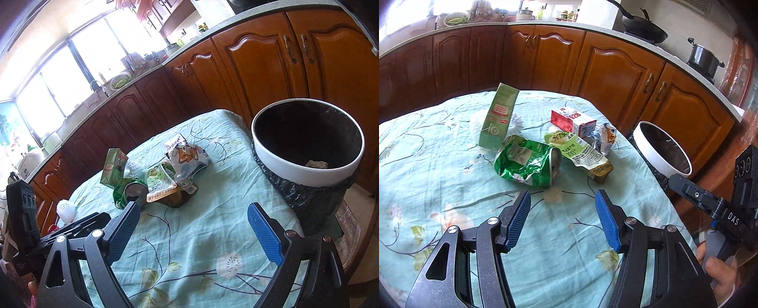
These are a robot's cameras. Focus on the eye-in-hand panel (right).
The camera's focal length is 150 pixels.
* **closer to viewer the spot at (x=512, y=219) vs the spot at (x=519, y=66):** spot at (x=512, y=219)
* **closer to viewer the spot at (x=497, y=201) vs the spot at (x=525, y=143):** spot at (x=497, y=201)
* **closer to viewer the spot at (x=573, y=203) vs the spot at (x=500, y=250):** spot at (x=500, y=250)
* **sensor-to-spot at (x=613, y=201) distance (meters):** 0.199
